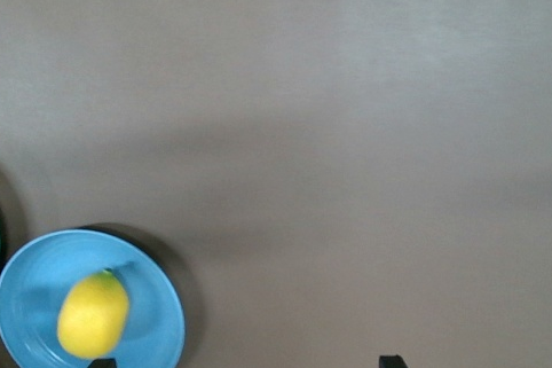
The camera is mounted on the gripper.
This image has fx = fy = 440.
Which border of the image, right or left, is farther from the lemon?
right
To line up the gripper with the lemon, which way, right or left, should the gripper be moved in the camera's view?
left
